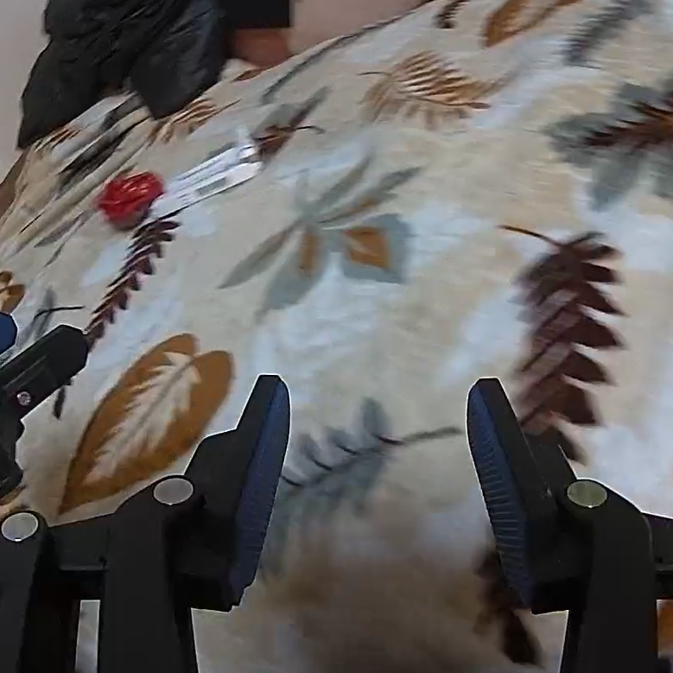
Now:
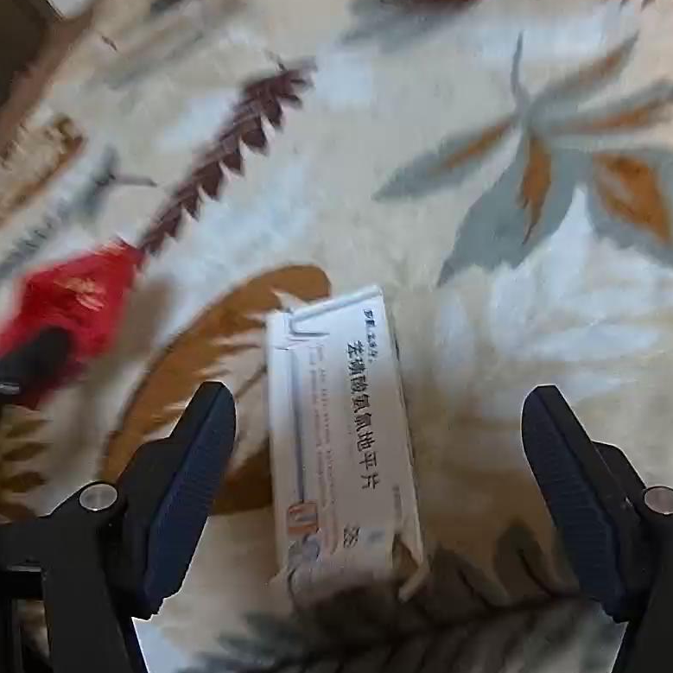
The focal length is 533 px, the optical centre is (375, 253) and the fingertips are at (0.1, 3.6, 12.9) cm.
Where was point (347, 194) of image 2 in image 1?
[204, 288]
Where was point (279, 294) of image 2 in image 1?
[168, 354]
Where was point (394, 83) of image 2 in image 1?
[229, 214]
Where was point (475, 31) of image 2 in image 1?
[279, 168]
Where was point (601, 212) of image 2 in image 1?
[346, 263]
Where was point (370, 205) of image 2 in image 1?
[216, 291]
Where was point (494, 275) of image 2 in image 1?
[284, 311]
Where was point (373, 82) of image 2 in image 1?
[217, 215]
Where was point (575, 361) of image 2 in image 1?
[328, 344]
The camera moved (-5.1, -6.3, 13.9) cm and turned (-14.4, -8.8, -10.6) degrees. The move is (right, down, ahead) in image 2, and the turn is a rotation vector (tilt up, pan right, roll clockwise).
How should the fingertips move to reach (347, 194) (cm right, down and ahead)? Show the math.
In image 1: (204, 288)
Lens distortion: small
Without the rotation = (204, 288) rotated by (14.4, 8.8, 10.6) degrees = (297, 130)
Shift in y = 130 - 194 = -64 px
Pixels from centre = 130 - 253 = -123 px
Depth = (focal length × move down - pixels from centre × move ahead) / shift = (533 × (-6.3) - (-123) × 13.9) / (-64) = (-3357.9 - (-1709.7)) / (-64) = -1648.2 / (-64) = 25.8 cm
Right of the camera = (x - centre x) × depth / focal length = (347 - 375) × 25.8 / 533 = -1.4 cm
Down from the camera = (y - centre y) × depth / focal length = (194 - 253) × 25.8 / 533 = -2.9 cm
Offset = (right, down, depth) - fingertips = (-1.4, -2.9, 25.8) - (0.1, 3.6, 12.9) = (-1.5, -6.5, 12.9) cm
Would closing now pinch that exact spot? no
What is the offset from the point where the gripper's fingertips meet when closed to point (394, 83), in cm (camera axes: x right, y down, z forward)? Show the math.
In image 1: (229, 214)
Lens distortion: too large to triangulate
Depth ≈ 30.3 cm
Right of the camera ≈ 1.1 cm
Down from the camera ≈ -10.0 cm
Offset = (right, down, depth) - fingertips = (1.1, -10.0, 30.3) - (0.1, 3.6, 12.9) = (1.0, -13.6, 17.4) cm
Would closing now pinch that exact spot? no
